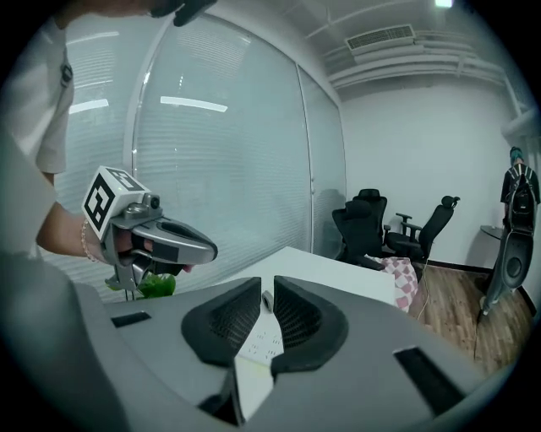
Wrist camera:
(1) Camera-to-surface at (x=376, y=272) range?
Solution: Approximately 430 millimetres.
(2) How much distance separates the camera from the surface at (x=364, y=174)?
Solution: Approximately 1704 millimetres.
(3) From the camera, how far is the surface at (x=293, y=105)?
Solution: Approximately 822 millimetres.
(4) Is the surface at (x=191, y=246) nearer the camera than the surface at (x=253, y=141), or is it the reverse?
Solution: The surface at (x=191, y=246).
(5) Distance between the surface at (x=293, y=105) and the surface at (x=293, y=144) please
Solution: Approximately 361 millimetres.
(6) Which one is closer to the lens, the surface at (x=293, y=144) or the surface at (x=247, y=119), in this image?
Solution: The surface at (x=247, y=119).
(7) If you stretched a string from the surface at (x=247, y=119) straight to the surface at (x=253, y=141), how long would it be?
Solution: Approximately 126 millimetres.
